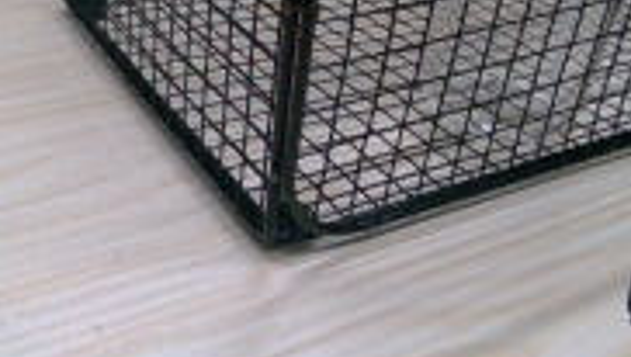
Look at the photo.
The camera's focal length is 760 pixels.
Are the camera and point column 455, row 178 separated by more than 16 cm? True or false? true
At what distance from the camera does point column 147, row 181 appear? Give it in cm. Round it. ~25 cm
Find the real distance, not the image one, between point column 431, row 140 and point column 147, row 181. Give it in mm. ~98 mm
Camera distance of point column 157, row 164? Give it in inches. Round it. ~10 in
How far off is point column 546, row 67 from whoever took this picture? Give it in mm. ~279 mm
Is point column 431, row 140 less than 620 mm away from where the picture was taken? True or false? true
